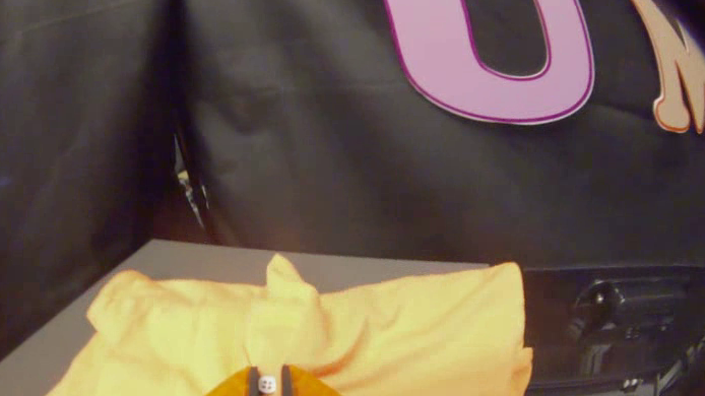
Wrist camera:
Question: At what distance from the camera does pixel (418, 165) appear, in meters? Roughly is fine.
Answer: Approx. 0.46 m

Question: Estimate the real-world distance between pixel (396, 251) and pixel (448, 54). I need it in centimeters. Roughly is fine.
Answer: Approx. 35 cm

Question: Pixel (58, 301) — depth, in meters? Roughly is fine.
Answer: Approx. 0.28 m

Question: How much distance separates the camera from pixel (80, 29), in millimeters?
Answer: Approx. 256 mm

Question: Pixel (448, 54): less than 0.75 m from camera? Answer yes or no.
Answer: Yes

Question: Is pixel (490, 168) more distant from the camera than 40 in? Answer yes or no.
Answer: No

